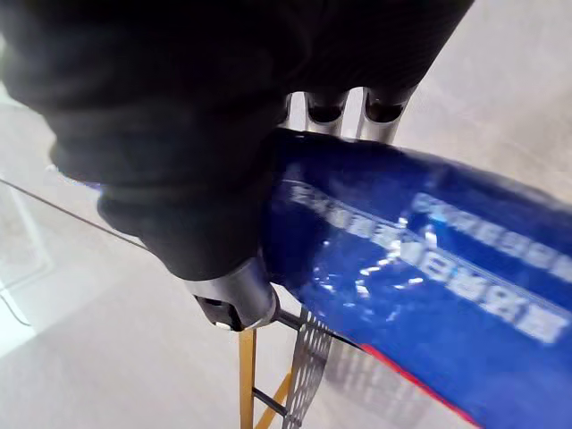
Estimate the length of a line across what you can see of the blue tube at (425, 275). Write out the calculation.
Real size ≈ 6.0 cm
Endpoints: (408, 378), (445, 159)
Size in the image = sqrt((445 - 408)^2 + (378 - 159)^2) = 222 px
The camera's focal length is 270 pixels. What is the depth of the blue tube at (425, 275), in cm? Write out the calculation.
Depth = focal length * real size / size in the image = 270 * 6.0 / 222 = 7.3 cm
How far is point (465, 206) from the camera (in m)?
0.06
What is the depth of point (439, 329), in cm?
6.4
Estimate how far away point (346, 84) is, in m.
0.08
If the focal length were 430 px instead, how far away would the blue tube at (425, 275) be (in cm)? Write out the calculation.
Depth = focal length * real size / size in the image = 430 * 6.0 / 222 = 11.6 cm
